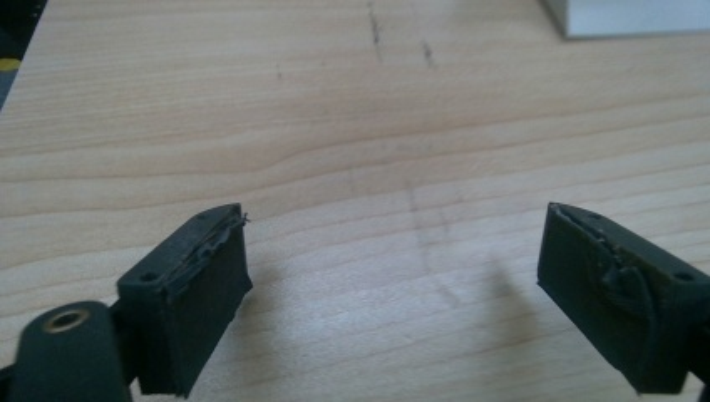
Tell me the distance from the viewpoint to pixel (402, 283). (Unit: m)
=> 0.117 m.
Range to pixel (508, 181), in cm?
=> 13.7 cm.
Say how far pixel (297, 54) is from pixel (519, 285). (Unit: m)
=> 0.135 m.
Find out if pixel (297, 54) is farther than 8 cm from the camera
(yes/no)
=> Yes.
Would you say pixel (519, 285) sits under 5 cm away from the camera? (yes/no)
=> No.
